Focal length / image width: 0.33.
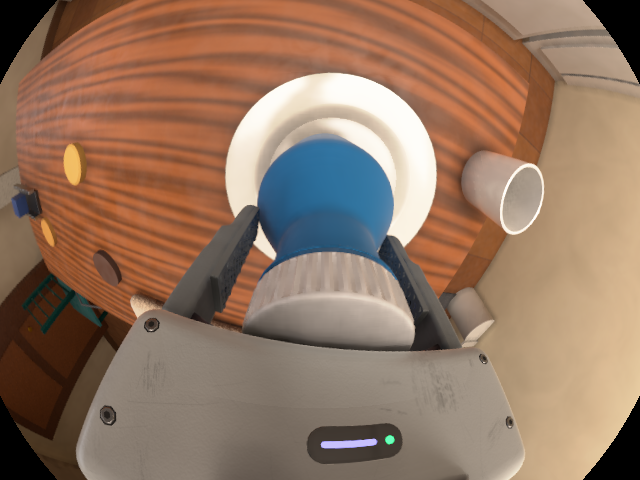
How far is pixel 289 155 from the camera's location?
0.117 meters

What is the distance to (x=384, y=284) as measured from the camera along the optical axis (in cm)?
5.0

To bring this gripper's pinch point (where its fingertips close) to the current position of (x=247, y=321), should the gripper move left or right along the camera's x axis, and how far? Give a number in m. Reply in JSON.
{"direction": "left", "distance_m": 0.019}

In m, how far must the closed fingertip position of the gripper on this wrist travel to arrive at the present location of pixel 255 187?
0.137

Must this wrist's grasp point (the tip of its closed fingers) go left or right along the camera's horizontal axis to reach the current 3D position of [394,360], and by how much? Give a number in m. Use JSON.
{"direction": "right", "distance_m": 0.018}

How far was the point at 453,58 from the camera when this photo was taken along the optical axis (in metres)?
0.163

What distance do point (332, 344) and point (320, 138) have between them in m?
0.118

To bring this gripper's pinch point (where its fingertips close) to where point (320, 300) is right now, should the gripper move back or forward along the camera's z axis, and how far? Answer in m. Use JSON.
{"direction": "back", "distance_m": 0.103}

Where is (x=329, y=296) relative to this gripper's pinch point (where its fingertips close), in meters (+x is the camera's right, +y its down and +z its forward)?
(0.001, 0.017, -0.104)

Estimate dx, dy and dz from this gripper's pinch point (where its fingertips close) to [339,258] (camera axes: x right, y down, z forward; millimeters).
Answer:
(4, 10, -93)

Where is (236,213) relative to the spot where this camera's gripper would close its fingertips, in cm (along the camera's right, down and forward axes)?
(-10.7, -2.8, 11.0)

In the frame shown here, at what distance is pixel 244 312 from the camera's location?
376 mm

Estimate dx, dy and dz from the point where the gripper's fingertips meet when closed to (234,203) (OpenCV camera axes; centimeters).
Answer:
(-10.7, -4.0, 10.4)

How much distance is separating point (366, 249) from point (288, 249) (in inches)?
1.01

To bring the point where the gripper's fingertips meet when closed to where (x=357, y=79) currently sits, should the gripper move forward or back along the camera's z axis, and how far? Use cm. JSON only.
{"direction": "forward", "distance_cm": 3.2}

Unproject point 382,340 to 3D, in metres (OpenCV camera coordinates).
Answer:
(0.017, 0.027, 0.051)

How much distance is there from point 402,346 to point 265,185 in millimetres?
110

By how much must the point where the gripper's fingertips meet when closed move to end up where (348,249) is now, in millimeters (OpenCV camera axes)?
(7, 8, -88)

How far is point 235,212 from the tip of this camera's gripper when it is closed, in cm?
15.6

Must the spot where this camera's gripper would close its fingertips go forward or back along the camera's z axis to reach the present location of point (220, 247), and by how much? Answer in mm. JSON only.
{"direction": "back", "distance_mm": 60}
